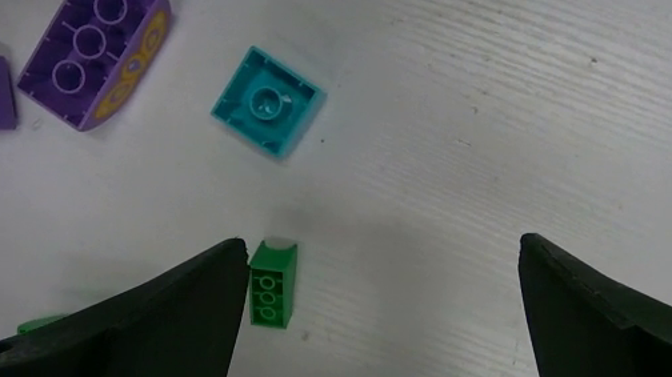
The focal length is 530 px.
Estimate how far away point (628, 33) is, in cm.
21.7
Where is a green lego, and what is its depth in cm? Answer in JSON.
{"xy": [272, 265], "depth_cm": 21.4}
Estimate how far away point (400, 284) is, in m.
0.23
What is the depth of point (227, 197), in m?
0.23
